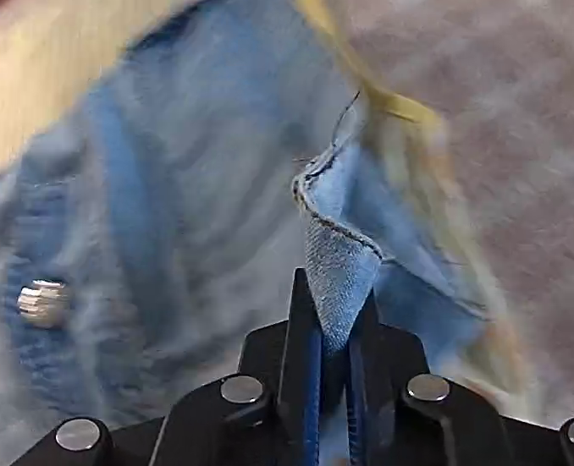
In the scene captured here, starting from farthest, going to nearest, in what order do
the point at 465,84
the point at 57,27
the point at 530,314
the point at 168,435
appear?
the point at 57,27
the point at 465,84
the point at 530,314
the point at 168,435

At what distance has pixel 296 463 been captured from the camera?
0.233 ft

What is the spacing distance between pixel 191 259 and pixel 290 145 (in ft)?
0.157

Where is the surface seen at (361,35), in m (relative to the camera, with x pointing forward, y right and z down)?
(0.218, 0.032, -0.086)

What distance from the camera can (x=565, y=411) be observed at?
0.125m

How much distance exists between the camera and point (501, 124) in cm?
17.1

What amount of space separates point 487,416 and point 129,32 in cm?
29.5

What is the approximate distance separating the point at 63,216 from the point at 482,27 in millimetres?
182

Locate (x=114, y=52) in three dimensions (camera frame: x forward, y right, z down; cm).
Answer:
(28.9, -10.5, -10.5)

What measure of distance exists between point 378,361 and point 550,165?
10.8 cm

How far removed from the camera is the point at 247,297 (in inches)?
5.86

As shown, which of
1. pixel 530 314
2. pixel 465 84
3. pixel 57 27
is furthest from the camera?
pixel 57 27

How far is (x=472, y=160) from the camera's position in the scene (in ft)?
0.558

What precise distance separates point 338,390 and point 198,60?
151 mm

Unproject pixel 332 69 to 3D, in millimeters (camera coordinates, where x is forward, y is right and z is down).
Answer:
(178, 16, -57)

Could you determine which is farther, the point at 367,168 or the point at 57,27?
the point at 57,27

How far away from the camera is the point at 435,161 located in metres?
0.161

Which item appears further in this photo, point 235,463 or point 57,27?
point 57,27

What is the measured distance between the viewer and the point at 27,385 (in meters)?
0.160

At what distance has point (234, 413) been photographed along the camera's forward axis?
0.248 feet

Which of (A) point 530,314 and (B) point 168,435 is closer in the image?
(B) point 168,435

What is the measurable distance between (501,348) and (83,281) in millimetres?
130

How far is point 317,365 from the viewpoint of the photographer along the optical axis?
0.089 metres
